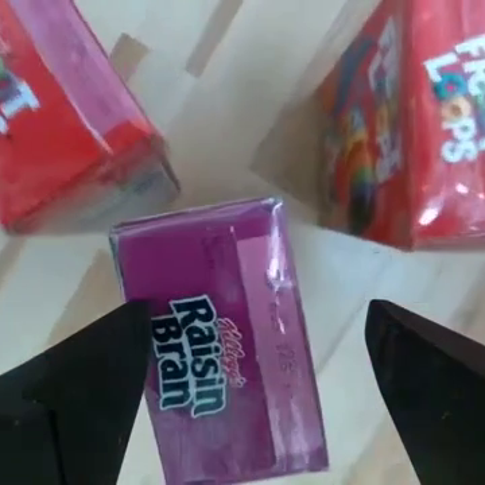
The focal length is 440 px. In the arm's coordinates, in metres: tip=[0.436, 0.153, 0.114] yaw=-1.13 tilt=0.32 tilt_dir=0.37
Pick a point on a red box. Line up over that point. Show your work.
Red box: at (55, 140)
Where the gripper would land: (259, 318)
Gap right in the image ≈ -0.049 m
Gap up in the image ≈ 0.042 m
Image right, in the arm's axes = (cos(yaw), sin(yaw)) = (cos(-1.13), sin(-1.13)) = (0.427, -0.904)
Image up, in the arm's axes = (-sin(yaw), cos(yaw)) = (0.904, 0.427)
Move = gap right * image right + gap up * image up = -0.049 * (0.427, -0.904) + 0.042 * (0.904, 0.427) = (0.017, 0.062) m
Goal = tip + move = (0.436, 0.153) + (0.017, 0.062) = (0.453, 0.215) m
Length of the move = sqrt(0.017^2 + 0.062^2) = 0.064 m
Lined up to begin with (within 0.02 m)? 0.064 >= 0.02, so no
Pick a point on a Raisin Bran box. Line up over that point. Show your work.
Raisin Bran box: at (205, 262)
Where the gripper would land: (259, 318)
Gap right in the image ≈ -0.014 m
Gap up in the image ≈ 0.014 m
Image right, in the arm's axes = (cos(yaw), sin(yaw)) = (cos(-1.13), sin(-1.13)) = (0.427, -0.904)
Image up, in the arm's axes = (-sin(yaw), cos(yaw)) = (0.904, 0.427)
Move = gap right * image right + gap up * image up = -0.014 * (0.427, -0.904) + 0.014 * (0.904, 0.427) = (0.007, 0.019) m
Goal = tip + move = (0.436, 0.153) + (0.007, 0.019) = (0.443, 0.172) m
Length of the move = sqrt(0.007^2 + 0.019^2) = 0.02025 m
Lined up to begin with (within 0.02 m)? 0.02025 >= 0.02, so no
